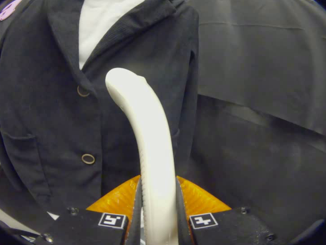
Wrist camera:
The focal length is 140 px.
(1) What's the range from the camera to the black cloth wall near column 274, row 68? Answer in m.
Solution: 0.283 metres
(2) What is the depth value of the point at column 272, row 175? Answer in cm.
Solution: 30.9 centimetres
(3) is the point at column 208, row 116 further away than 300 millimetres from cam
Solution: yes
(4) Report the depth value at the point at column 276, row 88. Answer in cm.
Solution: 29.1 centimetres
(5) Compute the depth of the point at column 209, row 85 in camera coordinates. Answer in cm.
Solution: 46.1 centimetres
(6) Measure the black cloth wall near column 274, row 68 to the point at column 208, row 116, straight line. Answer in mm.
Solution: 293 millimetres
